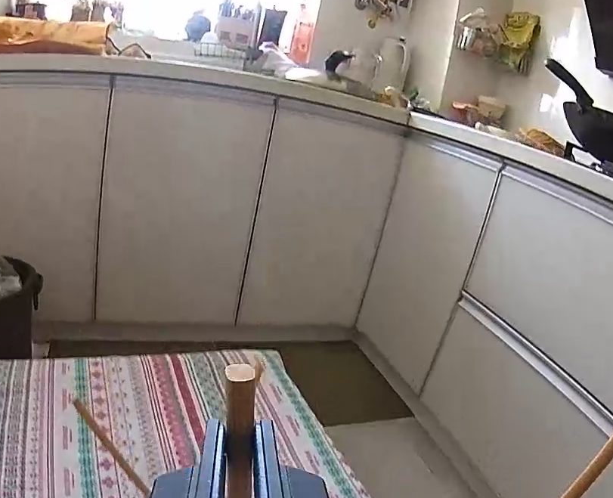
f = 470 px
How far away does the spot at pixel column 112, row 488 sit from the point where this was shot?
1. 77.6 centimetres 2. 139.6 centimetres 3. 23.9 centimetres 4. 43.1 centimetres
4. 43.1 centimetres
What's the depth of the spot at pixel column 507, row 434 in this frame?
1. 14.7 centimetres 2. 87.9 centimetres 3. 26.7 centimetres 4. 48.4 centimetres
2. 87.9 centimetres
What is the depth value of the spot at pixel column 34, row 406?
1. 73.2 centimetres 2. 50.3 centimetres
2. 50.3 centimetres
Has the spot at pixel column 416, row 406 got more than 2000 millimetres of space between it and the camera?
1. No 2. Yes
1. No
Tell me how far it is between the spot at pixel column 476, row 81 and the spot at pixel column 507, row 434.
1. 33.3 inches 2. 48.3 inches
2. 48.3 inches
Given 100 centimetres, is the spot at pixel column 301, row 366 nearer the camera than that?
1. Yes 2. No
2. No
